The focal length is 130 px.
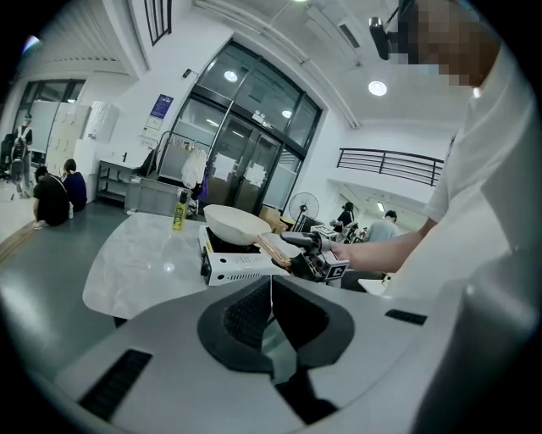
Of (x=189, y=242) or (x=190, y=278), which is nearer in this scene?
(x=190, y=278)

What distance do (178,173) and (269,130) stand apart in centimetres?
236.9

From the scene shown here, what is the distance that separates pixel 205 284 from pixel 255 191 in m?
3.13

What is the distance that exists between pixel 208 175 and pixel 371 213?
7.36 m

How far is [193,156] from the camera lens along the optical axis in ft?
6.93

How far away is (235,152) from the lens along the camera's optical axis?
8.987ft

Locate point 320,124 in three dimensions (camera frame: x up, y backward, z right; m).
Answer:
(2.931, -3.433, 1.586)

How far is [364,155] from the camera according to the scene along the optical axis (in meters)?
3.37

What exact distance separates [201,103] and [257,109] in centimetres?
132.8

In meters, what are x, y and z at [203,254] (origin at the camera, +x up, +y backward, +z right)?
(-0.131, -0.394, -0.226)

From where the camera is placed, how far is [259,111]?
2.67m

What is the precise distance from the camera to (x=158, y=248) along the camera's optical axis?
15.71 inches

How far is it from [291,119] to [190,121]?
265.0 cm

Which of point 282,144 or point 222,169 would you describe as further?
point 282,144

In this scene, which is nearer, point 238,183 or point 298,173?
point 238,183

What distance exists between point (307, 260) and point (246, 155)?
3109 mm

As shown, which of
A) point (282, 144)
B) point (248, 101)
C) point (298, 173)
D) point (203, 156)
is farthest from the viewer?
point (298, 173)

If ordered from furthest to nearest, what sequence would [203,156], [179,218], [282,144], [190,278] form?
1. [282,144]
2. [203,156]
3. [179,218]
4. [190,278]

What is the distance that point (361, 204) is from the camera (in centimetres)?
576.2

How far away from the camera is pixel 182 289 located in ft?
0.99

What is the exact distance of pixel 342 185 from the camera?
4442 mm

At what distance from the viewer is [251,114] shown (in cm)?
250.9

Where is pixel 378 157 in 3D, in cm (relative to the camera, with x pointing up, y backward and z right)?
(178.0, -301.5, 325.2)
